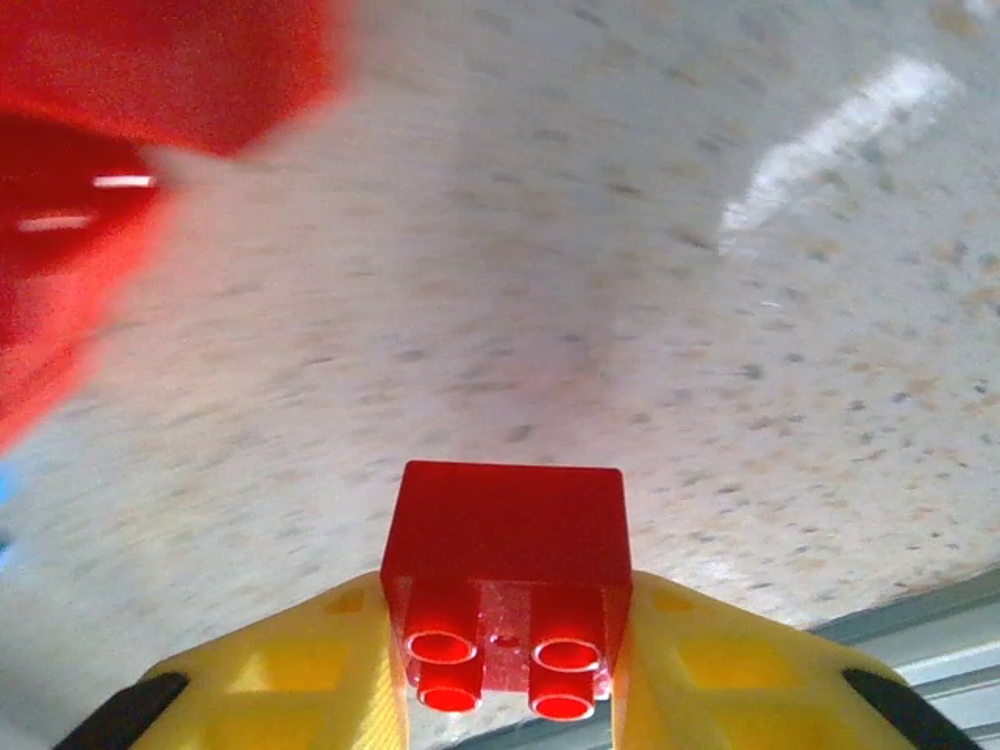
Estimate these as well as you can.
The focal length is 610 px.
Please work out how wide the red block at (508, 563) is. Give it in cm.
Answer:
Somewhere near 3.2 cm.
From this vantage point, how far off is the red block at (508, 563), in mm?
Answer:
82 mm or so.
